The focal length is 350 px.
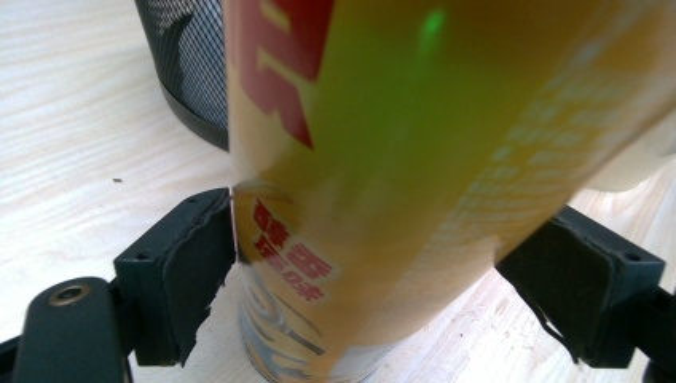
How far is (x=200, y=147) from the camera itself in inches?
8.11

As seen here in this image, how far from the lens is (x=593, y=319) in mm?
66

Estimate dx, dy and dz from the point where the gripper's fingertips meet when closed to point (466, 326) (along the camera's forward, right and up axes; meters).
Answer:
(0.051, 0.052, -0.057)

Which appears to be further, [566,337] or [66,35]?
[66,35]

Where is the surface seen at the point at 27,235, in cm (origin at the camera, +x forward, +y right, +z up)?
(15.7, -14.2, -2.0)

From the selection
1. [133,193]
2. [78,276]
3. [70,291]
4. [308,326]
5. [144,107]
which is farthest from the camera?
[144,107]

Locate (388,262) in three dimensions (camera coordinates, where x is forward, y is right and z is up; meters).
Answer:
(0.067, 0.010, -0.014)

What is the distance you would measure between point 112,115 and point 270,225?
0.193 metres

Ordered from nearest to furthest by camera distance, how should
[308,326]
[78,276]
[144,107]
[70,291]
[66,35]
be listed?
1. [70,291]
2. [308,326]
3. [78,276]
4. [144,107]
5. [66,35]

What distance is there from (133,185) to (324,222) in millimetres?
159

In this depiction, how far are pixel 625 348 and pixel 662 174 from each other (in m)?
0.297

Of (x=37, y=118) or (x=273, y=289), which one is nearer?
(x=273, y=289)

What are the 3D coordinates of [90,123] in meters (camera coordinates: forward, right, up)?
(0.203, -0.147, 0.040)

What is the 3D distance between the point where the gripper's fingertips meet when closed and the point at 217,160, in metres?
0.123

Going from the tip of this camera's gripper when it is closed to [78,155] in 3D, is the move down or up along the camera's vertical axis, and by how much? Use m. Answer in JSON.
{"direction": "up", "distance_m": 0.027}

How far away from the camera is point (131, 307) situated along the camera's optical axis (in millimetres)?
61

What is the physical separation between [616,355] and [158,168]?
20.3 centimetres

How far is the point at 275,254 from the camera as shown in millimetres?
71

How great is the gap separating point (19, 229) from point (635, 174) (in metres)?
0.375

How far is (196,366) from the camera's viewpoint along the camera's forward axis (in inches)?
5.40

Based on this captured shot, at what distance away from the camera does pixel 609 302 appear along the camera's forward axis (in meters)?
0.063

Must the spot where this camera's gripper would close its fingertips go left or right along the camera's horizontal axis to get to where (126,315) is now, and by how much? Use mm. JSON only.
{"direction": "left", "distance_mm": 47}

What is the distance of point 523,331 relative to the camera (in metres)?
0.168

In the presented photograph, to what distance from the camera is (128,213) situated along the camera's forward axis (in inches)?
6.80

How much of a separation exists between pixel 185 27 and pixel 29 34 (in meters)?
0.172

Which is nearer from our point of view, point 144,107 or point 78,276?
point 78,276

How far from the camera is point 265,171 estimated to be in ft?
0.211
